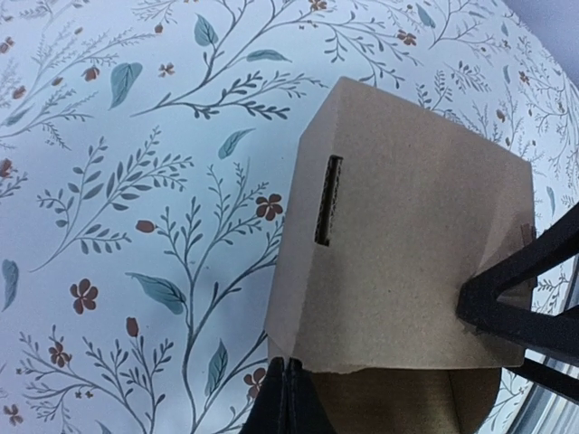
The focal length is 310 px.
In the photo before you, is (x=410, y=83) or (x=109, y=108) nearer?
(x=109, y=108)

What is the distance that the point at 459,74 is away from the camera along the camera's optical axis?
212 millimetres

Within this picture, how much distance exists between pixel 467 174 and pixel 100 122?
0.18 metres

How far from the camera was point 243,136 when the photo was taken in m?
0.16

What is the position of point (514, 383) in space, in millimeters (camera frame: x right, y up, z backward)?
(170, -129, -162)

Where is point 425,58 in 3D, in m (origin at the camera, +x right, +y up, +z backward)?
(0.110, 0.121, -0.207)

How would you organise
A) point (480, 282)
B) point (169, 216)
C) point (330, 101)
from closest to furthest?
point (480, 282) → point (330, 101) → point (169, 216)

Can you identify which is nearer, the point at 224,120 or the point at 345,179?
the point at 345,179

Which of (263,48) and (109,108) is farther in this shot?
(263,48)

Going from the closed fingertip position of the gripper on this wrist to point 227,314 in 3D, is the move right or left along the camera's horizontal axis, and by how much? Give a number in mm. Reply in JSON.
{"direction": "left", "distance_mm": 28}

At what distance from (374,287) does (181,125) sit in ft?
0.41

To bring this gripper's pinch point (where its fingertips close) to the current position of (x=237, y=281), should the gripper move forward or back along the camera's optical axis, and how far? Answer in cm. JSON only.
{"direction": "forward", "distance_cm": 5.0}

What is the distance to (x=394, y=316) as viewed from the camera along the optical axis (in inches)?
3.63

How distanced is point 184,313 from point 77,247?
0.06 m

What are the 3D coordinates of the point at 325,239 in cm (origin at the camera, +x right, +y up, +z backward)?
(1.2, -0.8, -9.3)

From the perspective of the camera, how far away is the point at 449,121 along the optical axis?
113mm

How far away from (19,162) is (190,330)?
0.452 feet

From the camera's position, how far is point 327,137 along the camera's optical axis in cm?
10.8

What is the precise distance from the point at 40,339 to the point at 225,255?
0.11 m

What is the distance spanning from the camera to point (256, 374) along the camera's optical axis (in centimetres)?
13.4

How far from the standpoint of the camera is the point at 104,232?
13.4cm

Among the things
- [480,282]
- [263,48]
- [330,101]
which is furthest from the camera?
[263,48]

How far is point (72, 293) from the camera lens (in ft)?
0.41

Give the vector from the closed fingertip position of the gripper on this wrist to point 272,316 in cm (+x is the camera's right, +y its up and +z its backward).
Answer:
(-0.6, 0.8, -3.4)

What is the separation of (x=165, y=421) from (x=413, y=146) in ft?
0.55

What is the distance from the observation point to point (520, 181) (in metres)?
0.12

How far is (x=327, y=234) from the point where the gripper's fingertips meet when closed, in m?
0.05
